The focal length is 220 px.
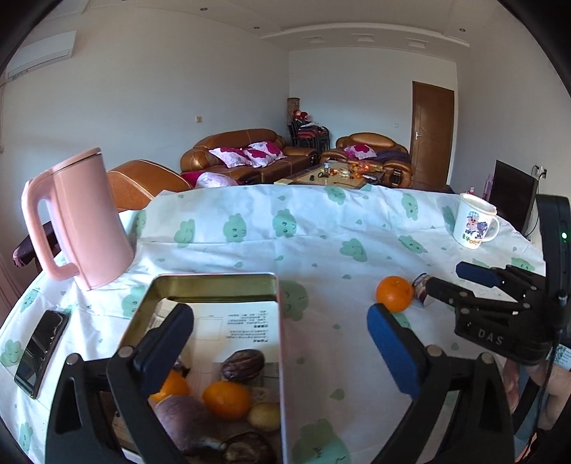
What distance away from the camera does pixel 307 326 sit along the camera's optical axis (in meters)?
0.222

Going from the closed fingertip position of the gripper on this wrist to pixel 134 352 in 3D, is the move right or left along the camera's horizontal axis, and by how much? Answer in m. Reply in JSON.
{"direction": "left", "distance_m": 0.057}

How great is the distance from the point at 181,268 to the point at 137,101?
2.491 metres

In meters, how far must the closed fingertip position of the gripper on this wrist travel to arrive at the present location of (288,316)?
0.115

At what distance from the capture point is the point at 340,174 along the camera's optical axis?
78.38 inches

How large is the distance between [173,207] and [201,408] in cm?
37.3

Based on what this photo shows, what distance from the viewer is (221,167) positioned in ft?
7.425

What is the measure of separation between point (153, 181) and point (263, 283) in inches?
45.13

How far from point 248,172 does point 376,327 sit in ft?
7.528

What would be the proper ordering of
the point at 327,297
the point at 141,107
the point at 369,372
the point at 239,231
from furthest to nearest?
the point at 141,107
the point at 239,231
the point at 327,297
the point at 369,372

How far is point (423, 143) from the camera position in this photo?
3212 millimetres

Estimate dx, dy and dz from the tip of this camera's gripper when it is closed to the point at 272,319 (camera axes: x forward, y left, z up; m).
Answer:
(0.101, 0.007, -0.048)

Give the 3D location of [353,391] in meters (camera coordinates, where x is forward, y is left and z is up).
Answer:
(0.154, -0.066, -0.131)

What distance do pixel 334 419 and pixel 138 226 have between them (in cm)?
45.1

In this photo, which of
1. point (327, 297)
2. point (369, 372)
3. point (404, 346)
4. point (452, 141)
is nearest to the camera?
point (404, 346)

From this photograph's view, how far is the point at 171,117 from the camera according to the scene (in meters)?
2.081

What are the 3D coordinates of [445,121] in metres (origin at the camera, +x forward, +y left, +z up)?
(2.747, -3.182, 2.344)

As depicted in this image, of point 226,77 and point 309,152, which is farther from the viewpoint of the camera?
point 309,152

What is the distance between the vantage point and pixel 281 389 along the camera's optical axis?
0.123m

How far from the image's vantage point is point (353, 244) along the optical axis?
1.183 ft

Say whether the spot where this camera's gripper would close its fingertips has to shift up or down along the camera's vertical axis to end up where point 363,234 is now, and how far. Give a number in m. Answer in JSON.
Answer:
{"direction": "up", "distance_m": 0.052}

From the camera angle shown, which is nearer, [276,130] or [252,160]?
[252,160]

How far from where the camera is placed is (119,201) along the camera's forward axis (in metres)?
1.125

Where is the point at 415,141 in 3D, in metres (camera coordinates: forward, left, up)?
(3.271, -2.632, 1.984)

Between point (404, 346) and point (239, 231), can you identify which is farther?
point (239, 231)

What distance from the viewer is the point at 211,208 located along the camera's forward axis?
0.406m

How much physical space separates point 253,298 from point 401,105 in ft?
14.919
